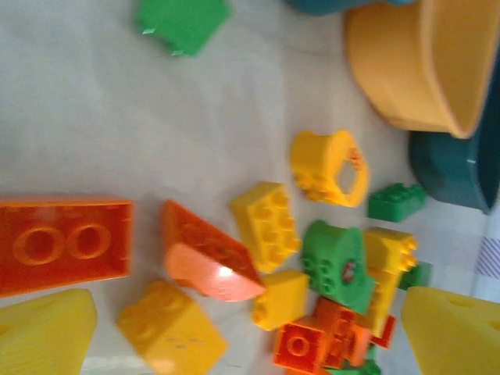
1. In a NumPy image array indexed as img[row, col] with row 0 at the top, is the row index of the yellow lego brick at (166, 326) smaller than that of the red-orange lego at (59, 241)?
no
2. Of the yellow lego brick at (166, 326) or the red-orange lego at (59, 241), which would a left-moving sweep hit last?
the red-orange lego
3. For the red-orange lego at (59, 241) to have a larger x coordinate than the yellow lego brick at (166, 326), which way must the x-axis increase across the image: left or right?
left
